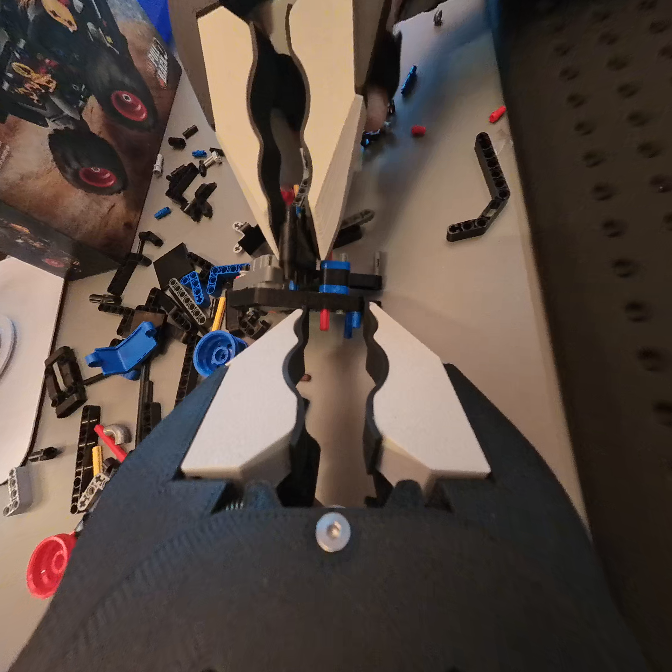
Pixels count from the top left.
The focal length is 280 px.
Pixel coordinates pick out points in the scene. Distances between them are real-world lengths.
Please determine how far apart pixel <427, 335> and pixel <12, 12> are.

342 millimeters.

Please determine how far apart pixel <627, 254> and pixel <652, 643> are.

152 millimeters.

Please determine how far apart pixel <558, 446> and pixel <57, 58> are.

411 millimeters.

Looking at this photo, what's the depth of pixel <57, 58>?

208 millimeters.

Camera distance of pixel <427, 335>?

166 millimeters.

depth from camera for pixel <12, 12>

186 millimeters.

